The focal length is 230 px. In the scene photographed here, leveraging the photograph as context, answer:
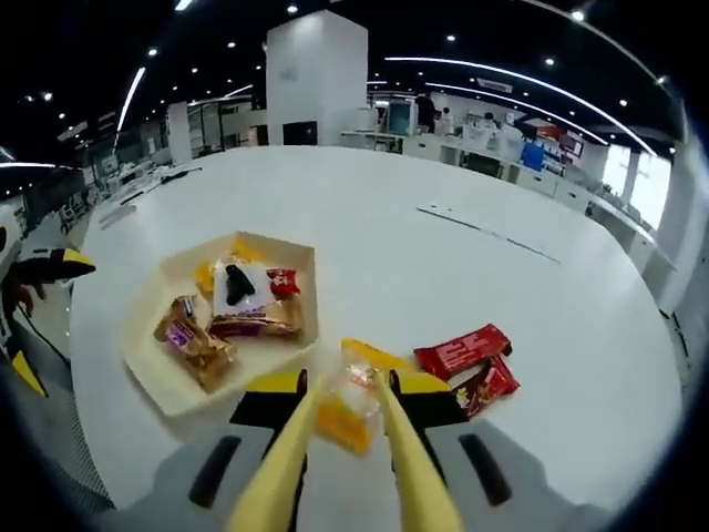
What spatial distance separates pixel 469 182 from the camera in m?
0.63

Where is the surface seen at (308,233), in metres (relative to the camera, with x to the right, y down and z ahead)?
(-0.060, -0.051, 0.328)

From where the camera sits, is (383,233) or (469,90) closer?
(383,233)

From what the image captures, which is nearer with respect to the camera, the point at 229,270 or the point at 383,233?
the point at 229,270

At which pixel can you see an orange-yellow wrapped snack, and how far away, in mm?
[341,413], 122 mm

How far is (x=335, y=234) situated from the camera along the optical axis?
0.33 m

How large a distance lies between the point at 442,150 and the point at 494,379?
2.34 metres

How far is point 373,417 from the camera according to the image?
0.404 feet

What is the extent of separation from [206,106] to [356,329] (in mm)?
7027

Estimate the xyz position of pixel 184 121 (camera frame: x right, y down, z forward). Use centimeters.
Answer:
(-421.9, -376.1, 390.3)

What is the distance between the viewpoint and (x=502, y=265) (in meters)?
0.28

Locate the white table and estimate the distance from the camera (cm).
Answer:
(443, 254), 29.1 cm

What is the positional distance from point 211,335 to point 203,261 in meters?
0.13

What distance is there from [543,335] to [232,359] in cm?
29.4

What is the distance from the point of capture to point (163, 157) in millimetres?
3833

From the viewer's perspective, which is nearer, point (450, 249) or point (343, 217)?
point (450, 249)

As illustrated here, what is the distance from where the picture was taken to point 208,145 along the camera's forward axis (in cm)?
479.3

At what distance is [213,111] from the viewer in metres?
4.38

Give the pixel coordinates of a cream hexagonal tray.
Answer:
[142, 357]

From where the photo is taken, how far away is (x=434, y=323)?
0.654ft
